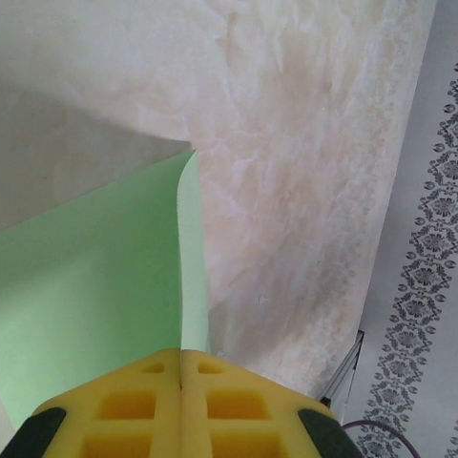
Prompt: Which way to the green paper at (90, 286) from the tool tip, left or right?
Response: Left

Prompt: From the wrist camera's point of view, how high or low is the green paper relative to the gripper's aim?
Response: Up: 0.001 meters

